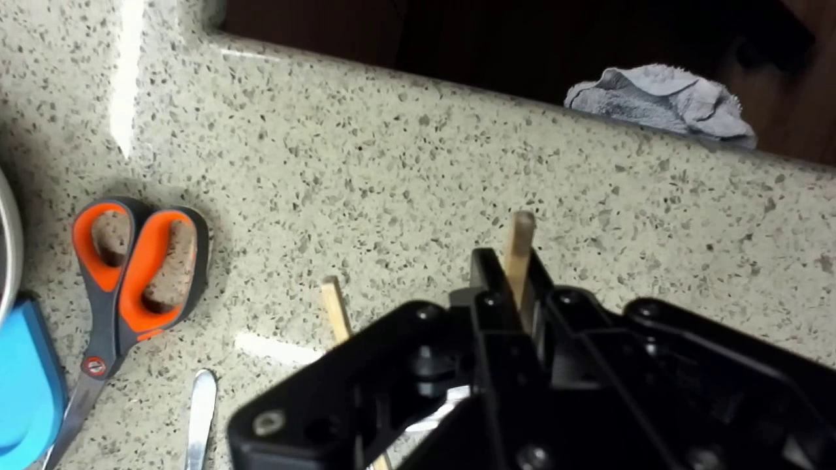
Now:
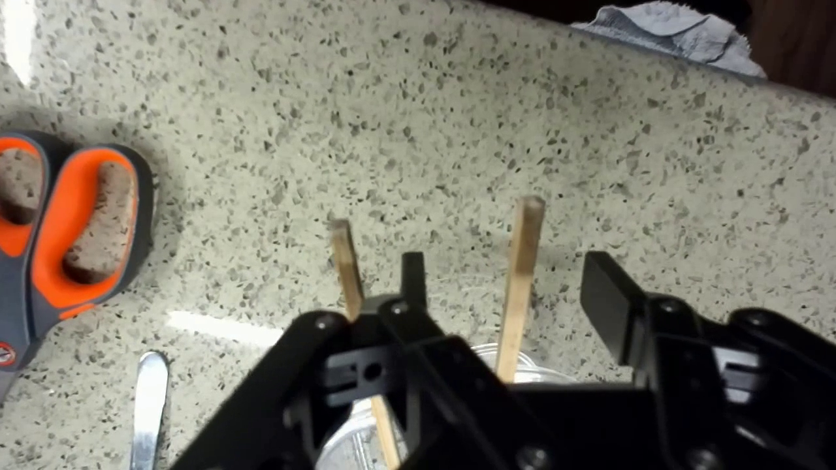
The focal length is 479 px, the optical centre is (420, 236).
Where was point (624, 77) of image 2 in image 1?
[592, 147]
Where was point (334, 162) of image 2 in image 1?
[347, 219]
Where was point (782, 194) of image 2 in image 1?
[751, 249]
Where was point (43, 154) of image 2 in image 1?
[130, 214]
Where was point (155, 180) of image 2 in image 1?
[211, 233]
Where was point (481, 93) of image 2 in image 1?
[468, 162]
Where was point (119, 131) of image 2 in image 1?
[185, 195]
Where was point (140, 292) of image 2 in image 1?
[197, 321]
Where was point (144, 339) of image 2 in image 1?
[199, 359]
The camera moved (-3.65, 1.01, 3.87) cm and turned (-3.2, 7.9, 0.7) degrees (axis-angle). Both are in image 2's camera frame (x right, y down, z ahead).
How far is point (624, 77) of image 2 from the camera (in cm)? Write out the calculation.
Match in image 1: (592, 147)
Lens distortion: small
Corrected for the turn = (592, 147) rotated by (3.2, -7.9, -0.7) degrees = (521, 121)
Disparity in x = 521 - 624 = -103 px
Pixels from centre = 521 - 420 = 101 px
Depth = (focal length × move right - pixels from centre × move ahead) / disparity = (479 × (-3.65) - 101 × 3.87) / (-103) = (-1748.35 - 390.87) / (-103) = -2139.22 / (-103) = 20.8 cm
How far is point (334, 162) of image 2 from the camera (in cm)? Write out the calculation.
Match in image 1: (347, 219)
Lens distortion: small
Corrected for the turn = (347, 219) rotated by (3.2, -7.9, -0.7) degrees = (277, 192)
Disparity in x = 277 - 334 = -57 px
Pixels from centre = 277 - 420 = -143 px
Depth = (focal length × move right - pixels from centre × move ahead) / disparity = (479 × (-3.65) - (-143) × 3.87) / (-57) = (-1748.35 - (-553.41)) / (-57) = -1194.94 / (-57) = 21.0 cm
